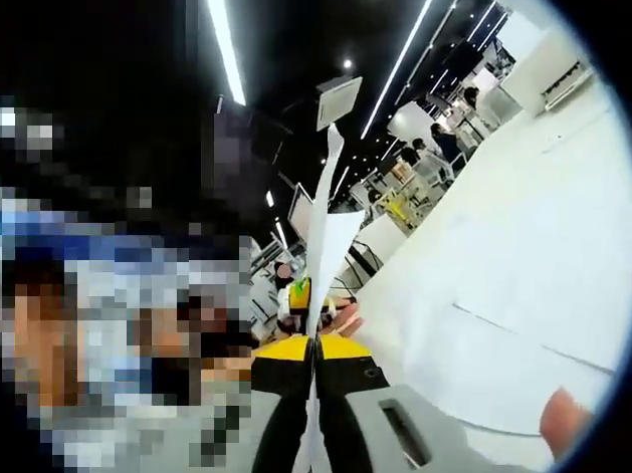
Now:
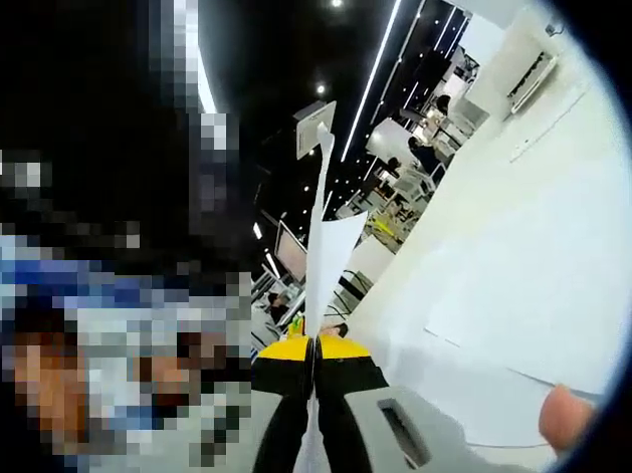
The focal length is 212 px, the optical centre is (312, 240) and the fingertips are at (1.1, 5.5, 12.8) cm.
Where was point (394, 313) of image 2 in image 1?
[408, 291]
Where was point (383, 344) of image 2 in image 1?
[397, 322]
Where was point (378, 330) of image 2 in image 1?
[390, 307]
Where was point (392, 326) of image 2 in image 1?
[406, 303]
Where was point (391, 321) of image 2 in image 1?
[405, 299]
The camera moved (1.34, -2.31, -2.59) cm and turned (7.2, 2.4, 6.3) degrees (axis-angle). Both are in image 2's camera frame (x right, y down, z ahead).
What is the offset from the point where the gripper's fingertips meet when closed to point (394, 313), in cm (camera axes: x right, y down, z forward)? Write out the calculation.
In image 1: (408, 291)
Lens distortion: too large to triangulate
Estimated depth: about 34.0 cm
Right of the camera: about 14.5 cm
Down from the camera: about 13.0 cm
Offset = (right, down, depth) - fingertips = (14.5, 13.0, 34.0) - (1.1, 5.5, 12.8) = (13.4, 7.5, 21.2) cm
If I closed now, would that point be between the fingertips? no
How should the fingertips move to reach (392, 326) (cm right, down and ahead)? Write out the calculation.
In image 1: (406, 303)
Lens distortion: too large to triangulate
Estimated depth: about 30.7 cm
Right of the camera: about 13.0 cm
Down from the camera: about 14.1 cm
Offset = (right, down, depth) - fingertips = (13.0, 14.1, 30.7) - (1.1, 5.5, 12.8) = (11.9, 8.6, 17.9) cm
If I closed now, would that point be between the fingertips? no
